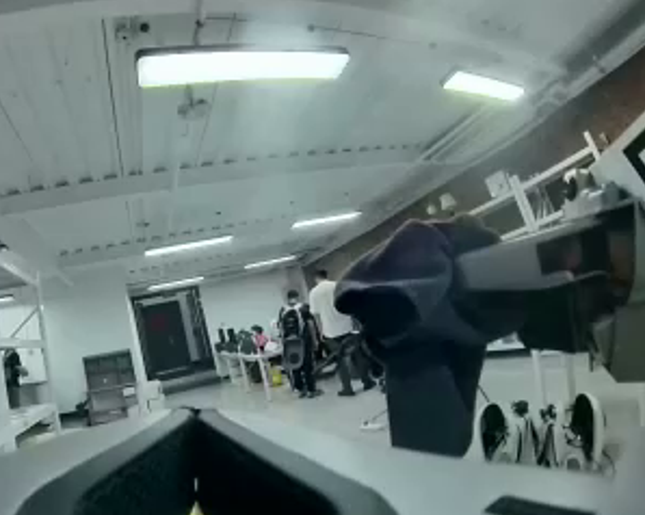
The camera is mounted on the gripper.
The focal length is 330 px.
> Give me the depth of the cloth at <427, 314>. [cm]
Roughly 21.3 centimeters from the viewpoint.
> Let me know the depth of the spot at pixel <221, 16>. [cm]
The depth is 150.5 centimeters.
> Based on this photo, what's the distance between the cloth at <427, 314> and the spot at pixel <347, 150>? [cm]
Estimated: 382.4 centimeters.
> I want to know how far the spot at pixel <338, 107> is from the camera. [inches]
The depth is 113.6 inches.
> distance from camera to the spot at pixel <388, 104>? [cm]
Somewhere near 315.1 centimeters.
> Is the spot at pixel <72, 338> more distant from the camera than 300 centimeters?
Yep
